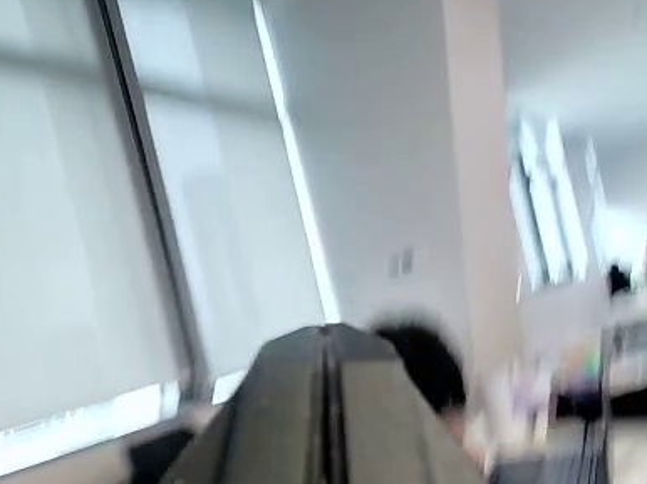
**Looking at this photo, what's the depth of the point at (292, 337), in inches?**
3.3 inches

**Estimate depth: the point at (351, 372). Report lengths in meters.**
0.074 meters

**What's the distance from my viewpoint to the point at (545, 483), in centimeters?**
87.3 centimeters

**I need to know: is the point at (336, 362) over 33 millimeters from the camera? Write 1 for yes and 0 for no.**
1

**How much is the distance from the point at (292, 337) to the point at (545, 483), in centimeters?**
97.9 centimeters

